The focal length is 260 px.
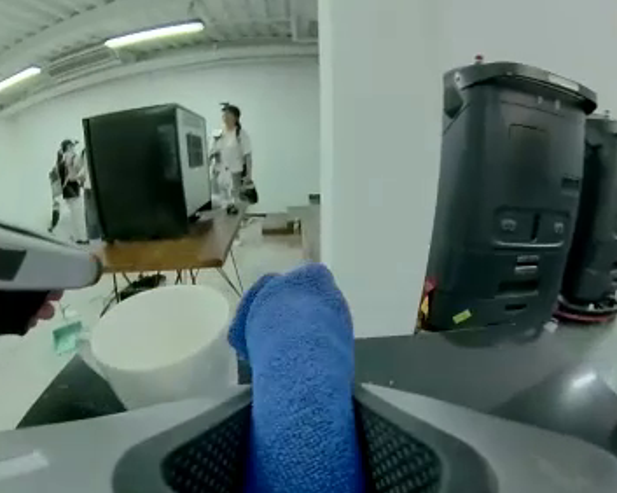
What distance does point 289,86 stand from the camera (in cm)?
349.1

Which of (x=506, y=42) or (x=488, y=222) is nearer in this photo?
(x=488, y=222)

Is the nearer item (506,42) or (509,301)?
(509,301)

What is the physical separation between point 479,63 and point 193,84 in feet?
12.784

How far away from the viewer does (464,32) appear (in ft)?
2.606

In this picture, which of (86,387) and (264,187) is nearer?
(86,387)

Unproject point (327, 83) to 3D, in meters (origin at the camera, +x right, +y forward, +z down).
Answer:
(0.040, 0.510, -0.346)

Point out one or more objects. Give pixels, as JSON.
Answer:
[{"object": "mug", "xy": [165, 341]}, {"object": "blue cloth", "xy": [298, 411]}]

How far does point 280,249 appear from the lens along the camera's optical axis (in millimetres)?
2923

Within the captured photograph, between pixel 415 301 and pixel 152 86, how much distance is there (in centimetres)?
445.7

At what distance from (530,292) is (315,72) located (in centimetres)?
384.9

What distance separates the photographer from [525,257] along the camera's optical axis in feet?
2.455

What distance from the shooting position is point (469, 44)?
79.3 cm

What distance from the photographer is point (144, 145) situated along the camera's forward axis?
31.95 inches

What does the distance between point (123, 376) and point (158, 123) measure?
3.123 ft

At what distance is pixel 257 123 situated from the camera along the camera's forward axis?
3.618 metres

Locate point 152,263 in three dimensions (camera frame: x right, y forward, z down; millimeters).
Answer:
(-490, 762, 49)

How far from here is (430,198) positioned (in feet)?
1.811
